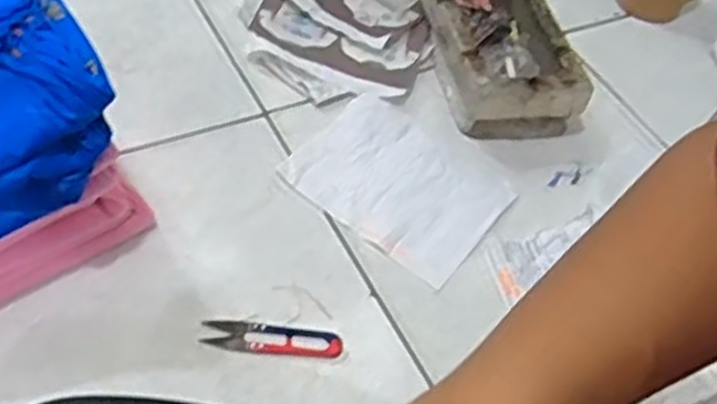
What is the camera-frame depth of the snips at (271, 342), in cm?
70.6
